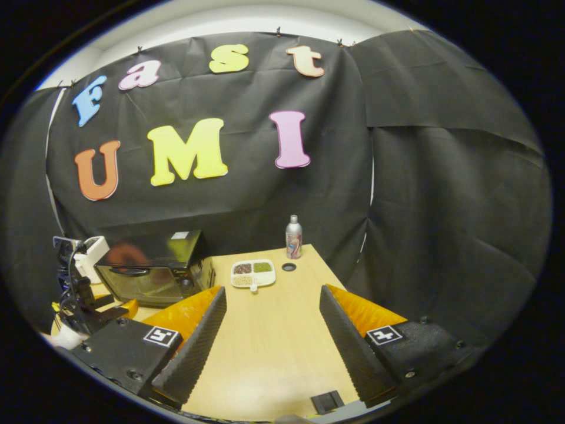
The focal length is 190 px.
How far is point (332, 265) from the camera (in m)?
1.000
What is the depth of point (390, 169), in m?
0.691
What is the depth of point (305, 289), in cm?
55.1
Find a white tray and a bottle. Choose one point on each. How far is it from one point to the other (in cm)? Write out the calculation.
White tray: pixel (246, 280), depth ≈ 60.4 cm
Bottle: pixel (293, 233), depth ≈ 69.7 cm
Gap in the image plane ≈ 24.4 cm
Depth gap = 69.7 - 60.4 = 9.3 cm
Straight-line distance = √(gap in the image plane² + depth gap²) = √(24.4² + 9.3²) = 26.1 cm
